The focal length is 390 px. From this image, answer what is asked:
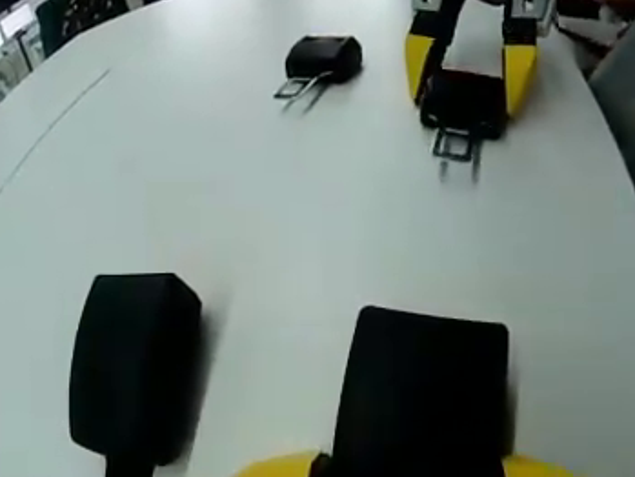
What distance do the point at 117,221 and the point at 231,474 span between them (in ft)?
0.545

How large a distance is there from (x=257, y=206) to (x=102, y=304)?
0.310 ft

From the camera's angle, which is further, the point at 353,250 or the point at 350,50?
the point at 350,50

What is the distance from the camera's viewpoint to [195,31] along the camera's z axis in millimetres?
440

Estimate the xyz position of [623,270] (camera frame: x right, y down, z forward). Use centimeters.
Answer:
(14.3, 1.3, 14.0)

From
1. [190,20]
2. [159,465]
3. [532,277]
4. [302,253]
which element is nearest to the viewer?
[159,465]

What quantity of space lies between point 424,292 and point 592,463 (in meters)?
0.098

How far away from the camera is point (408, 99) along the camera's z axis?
0.807ft

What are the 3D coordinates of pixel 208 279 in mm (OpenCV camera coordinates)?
(-52, 18, 178)

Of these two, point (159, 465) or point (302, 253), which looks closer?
point (159, 465)

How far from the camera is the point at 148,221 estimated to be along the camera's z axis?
21.3 cm

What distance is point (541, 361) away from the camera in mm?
125

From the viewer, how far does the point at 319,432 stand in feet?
0.414

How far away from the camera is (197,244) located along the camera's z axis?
19.3cm

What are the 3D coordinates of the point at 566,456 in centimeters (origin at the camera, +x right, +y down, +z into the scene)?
(8.6, 7.8, 10.0)

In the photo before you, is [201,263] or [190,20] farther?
[190,20]

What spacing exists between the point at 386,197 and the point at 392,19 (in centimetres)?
27.1

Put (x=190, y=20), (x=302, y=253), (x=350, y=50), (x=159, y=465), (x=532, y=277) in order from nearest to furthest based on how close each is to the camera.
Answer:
1. (x=159, y=465)
2. (x=532, y=277)
3. (x=302, y=253)
4. (x=350, y=50)
5. (x=190, y=20)

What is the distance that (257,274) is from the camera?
175 mm

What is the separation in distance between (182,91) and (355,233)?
0.235 metres

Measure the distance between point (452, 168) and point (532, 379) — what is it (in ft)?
0.391

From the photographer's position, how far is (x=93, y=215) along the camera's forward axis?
22.9 cm

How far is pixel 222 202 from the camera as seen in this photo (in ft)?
0.686
